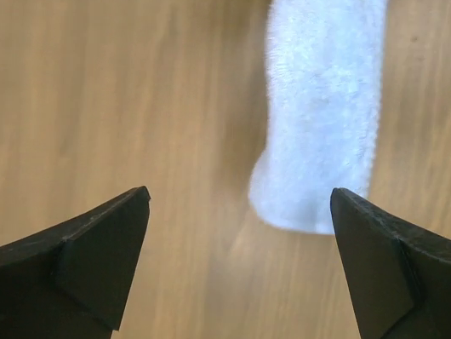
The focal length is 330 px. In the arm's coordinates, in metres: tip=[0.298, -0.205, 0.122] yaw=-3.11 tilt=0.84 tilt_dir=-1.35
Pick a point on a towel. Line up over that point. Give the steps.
Towel: at (324, 39)
Going straight down, the gripper lands at: (274, 168)
Error right in the image ≈ 0.037 m
Error up in the image ≈ 0.079 m
Image right, in the arm's axes = (cos(yaw), sin(yaw)) = (cos(-3.11), sin(-3.11)) = (-1.000, -0.032)
Image up, in the arm's axes = (-sin(yaw), cos(yaw)) = (0.032, -1.000)
Move = error right · image right + error up · image up = 0.037 · (-1.000, -0.032) + 0.079 · (0.032, -1.000) = (-0.034, -0.080) m
Goal = tip + move = (0.298, -0.205) + (-0.034, -0.080) = (0.264, -0.285) m
Distance to move = √((-0.034)² + (-0.080)²) = 0.087 m
Lined up to begin with (within 0.02 m)? 0.087 ≥ 0.02, so no
